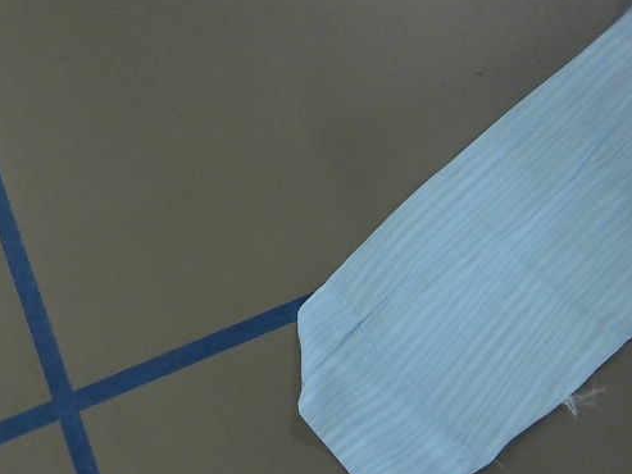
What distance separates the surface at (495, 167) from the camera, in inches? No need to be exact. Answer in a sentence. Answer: Measured from the camera, the surface at (495, 167) is 12 in away.
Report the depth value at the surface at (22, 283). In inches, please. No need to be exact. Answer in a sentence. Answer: Looking through the camera, the surface at (22, 283) is about 12 in away.
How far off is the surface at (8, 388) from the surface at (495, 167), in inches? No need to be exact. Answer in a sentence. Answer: The surface at (8, 388) lies at a distance from the surface at (495, 167) of about 10 in.
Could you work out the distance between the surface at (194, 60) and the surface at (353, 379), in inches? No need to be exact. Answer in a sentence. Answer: In the real scene, the surface at (194, 60) and the surface at (353, 379) are separated by 7 in, point to point.
